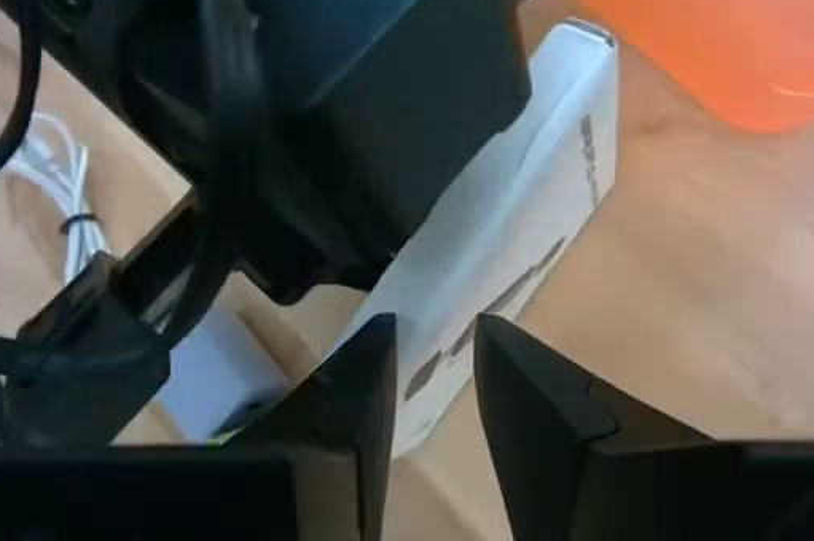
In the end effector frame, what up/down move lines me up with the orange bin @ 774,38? 6.3 cm up
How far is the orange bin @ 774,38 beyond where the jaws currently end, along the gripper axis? 8.6 cm
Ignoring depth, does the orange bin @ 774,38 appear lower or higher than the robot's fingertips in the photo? higher
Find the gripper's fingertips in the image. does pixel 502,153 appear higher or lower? higher
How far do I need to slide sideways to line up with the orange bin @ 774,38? 11.2 cm right
